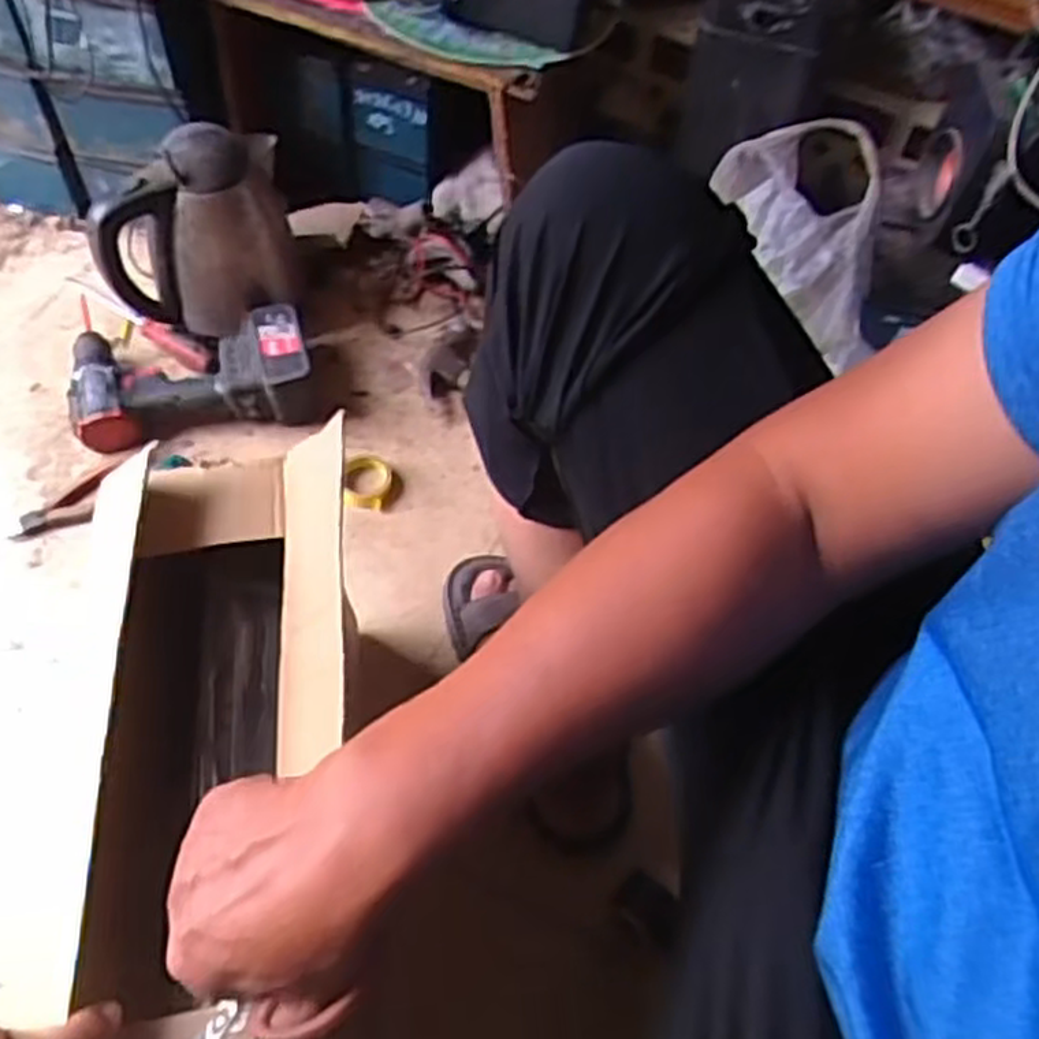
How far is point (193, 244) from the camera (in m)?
0.94
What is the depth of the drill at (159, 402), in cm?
100.5
